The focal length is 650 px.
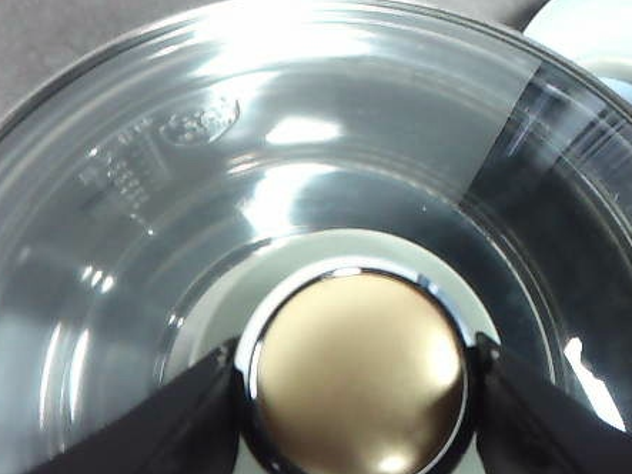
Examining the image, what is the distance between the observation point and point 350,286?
11.5 cm

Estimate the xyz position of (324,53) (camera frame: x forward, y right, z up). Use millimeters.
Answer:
(196, 3, 56)

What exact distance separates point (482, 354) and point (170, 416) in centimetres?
5.8

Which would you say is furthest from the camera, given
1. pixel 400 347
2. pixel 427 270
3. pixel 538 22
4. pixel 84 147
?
pixel 538 22

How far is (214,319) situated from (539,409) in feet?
0.249

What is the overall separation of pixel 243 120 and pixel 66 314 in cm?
8.0

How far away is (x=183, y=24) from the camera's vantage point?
0.187 m

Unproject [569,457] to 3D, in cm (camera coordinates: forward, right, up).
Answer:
(8.5, 3.4, -2.9)

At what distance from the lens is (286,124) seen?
0.205m

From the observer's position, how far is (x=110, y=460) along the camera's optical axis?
0.285 ft

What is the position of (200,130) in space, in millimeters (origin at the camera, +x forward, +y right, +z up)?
(202, -35, 33)

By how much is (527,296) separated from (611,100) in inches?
2.71

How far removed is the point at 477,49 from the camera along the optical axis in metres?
0.195

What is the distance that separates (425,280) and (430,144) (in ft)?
0.335

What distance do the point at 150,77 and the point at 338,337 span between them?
112mm

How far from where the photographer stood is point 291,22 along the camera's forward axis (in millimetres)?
191

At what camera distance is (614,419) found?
7.85 inches

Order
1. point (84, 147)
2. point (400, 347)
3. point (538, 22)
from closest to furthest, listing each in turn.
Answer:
point (400, 347) → point (84, 147) → point (538, 22)

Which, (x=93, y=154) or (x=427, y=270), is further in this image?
(x=93, y=154)

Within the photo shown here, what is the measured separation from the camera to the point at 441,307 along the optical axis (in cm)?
11.5

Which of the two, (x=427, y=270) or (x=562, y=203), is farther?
(x=562, y=203)

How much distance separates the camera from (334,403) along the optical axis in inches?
4.39

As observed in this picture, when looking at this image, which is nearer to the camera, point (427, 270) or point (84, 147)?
point (427, 270)
